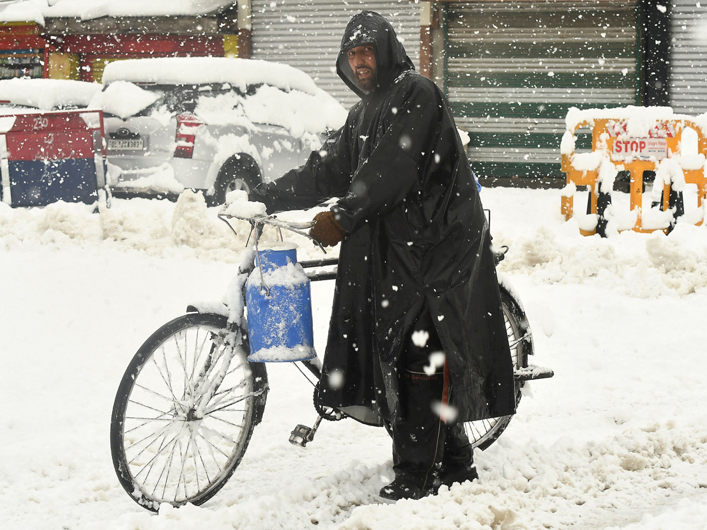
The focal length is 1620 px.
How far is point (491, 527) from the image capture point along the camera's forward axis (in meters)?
5.63

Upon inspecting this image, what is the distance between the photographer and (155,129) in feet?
60.6

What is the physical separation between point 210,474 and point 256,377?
0.62 m

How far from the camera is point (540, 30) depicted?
105 ft

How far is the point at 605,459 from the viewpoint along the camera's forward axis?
7.04m

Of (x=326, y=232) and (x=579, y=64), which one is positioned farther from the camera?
(x=579, y=64)

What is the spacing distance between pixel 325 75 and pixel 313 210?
15.9m

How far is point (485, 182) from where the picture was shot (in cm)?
3253

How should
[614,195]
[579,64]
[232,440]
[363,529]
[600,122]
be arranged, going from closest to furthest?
1. [363,529]
2. [232,440]
3. [600,122]
4. [614,195]
5. [579,64]

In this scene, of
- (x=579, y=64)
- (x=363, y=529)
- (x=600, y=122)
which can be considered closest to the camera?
(x=363, y=529)

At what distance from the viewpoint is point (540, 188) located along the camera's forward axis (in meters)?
31.8

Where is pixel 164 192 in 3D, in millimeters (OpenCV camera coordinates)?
(-2182, -832, 18656)

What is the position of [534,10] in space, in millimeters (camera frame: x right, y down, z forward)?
(3554, -4999, 31766)

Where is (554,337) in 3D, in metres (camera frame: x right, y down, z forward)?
(1.40, 0.51, 11.30)

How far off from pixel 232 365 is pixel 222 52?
101ft

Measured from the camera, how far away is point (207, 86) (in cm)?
1886

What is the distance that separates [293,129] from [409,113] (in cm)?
1470

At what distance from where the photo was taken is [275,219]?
616 centimetres

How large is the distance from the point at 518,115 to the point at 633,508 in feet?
87.1

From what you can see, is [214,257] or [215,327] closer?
[215,327]

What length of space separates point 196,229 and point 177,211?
14.0 inches

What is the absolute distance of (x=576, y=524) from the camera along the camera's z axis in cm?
602

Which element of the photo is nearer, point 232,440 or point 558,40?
point 232,440
